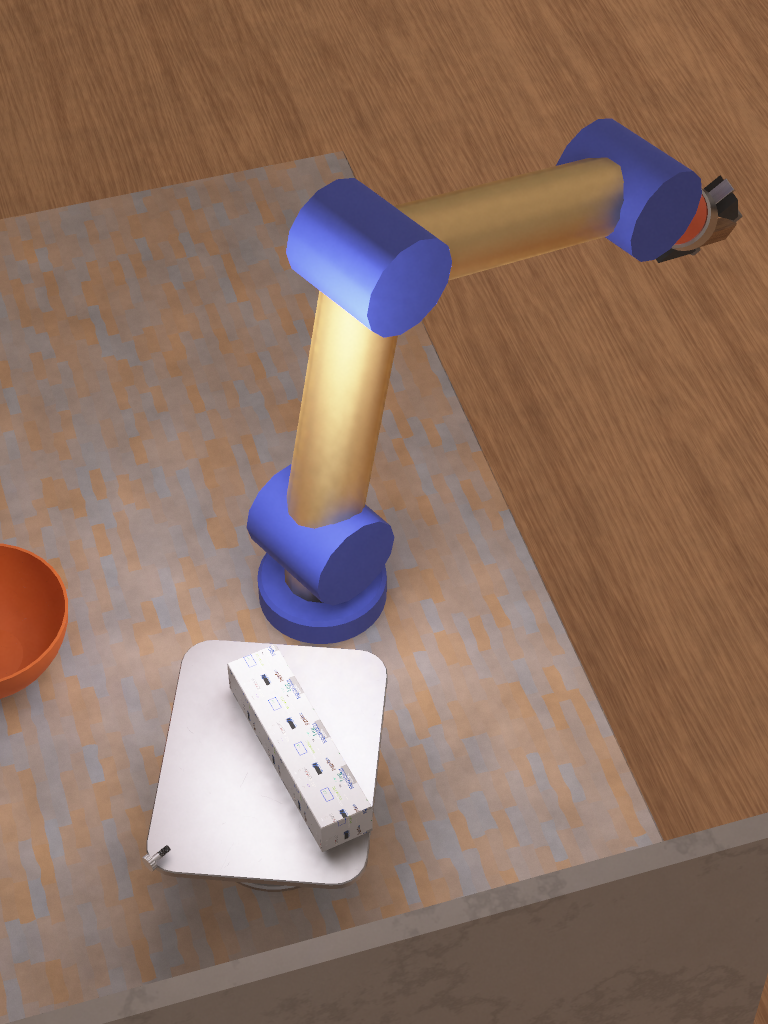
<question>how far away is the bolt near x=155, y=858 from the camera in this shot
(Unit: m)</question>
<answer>Its depth is about 1.66m.</answer>
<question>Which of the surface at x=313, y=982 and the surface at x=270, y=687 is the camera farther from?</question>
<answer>The surface at x=270, y=687, I'd say.</answer>
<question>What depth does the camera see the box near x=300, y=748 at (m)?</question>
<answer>I'd say 1.70m.</answer>
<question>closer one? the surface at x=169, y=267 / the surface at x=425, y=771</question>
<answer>The nearer one is the surface at x=425, y=771.</answer>
